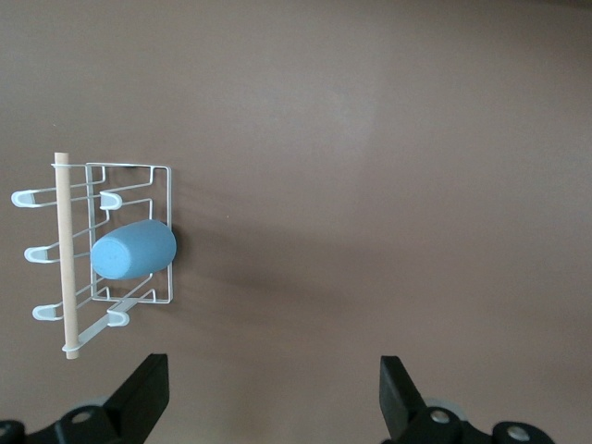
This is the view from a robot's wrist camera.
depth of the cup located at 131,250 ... 43.9 cm
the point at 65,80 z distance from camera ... 54.8 cm
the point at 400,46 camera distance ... 53.3 cm
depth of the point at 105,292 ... 60.1 cm
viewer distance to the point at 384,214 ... 57.8 cm
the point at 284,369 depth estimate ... 62.7 cm
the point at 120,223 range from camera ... 58.5 cm
